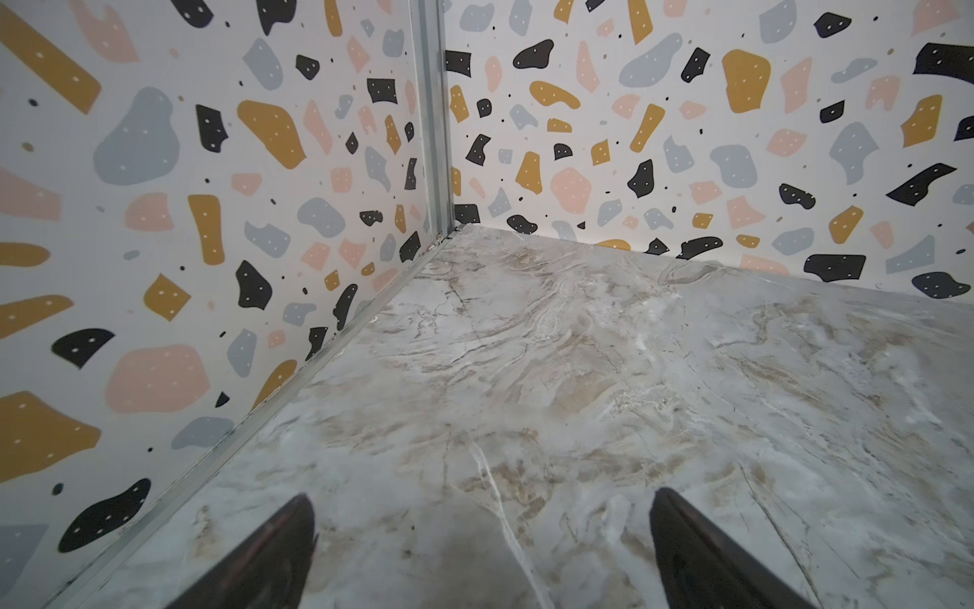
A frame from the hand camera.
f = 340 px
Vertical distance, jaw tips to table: 11cm
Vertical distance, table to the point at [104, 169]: 16cm
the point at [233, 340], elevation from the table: 2cm
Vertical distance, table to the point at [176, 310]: 7cm
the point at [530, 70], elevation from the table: 18cm
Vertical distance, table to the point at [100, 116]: 18cm
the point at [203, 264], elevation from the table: 9cm
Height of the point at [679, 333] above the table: 0cm
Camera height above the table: 21cm
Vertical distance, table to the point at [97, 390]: 5cm
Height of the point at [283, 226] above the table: 9cm
